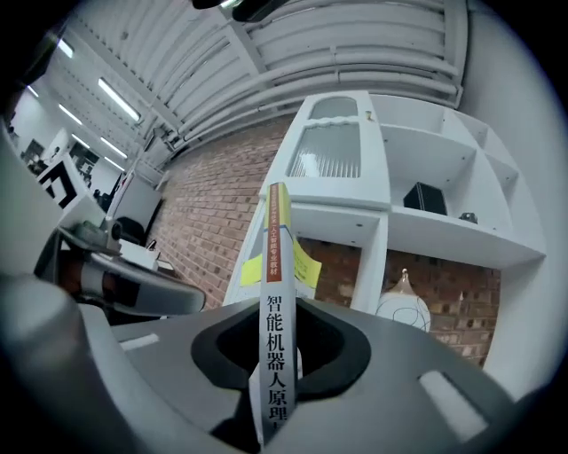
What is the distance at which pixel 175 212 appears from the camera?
1229 mm

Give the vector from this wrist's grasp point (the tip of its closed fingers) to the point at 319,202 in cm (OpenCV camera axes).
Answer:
(8.5, -11.1, 17.5)

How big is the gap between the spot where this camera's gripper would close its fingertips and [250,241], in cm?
22.1

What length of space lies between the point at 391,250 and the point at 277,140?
42.72 inches

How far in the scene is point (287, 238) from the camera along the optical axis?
95mm

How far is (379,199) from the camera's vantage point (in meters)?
0.220

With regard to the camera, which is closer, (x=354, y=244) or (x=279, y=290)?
(x=279, y=290)

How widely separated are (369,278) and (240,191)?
2.920ft

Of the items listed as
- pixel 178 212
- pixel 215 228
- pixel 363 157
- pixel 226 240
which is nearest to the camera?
pixel 363 157

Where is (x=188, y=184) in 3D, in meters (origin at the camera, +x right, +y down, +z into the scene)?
(-1.114, -0.523, 1.338)

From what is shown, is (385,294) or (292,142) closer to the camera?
(385,294)

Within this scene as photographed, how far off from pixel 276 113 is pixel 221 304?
1799mm

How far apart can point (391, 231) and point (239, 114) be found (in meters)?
1.863

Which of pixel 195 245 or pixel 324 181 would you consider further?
pixel 195 245

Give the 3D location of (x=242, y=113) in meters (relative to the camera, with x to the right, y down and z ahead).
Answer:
(-0.474, -1.336, 1.231)

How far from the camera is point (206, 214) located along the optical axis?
95.8 cm

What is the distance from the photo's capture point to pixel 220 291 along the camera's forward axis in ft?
2.159

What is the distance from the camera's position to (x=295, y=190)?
30.0 centimetres

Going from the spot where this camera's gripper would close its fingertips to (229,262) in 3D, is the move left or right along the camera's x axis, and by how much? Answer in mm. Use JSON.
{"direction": "left", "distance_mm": 296}

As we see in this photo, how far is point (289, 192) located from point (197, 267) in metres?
0.838

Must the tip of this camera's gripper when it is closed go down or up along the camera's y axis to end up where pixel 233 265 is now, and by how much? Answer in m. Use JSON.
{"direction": "down", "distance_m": 0.143}

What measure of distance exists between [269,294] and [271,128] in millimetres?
1464

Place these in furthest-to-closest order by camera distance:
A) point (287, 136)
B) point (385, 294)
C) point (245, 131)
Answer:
point (245, 131) → point (287, 136) → point (385, 294)

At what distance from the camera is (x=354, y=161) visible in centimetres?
28.3

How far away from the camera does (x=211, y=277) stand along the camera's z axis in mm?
715

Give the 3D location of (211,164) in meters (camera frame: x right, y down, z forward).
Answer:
(-0.788, -0.712, 1.282)

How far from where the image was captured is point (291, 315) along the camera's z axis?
0.067m
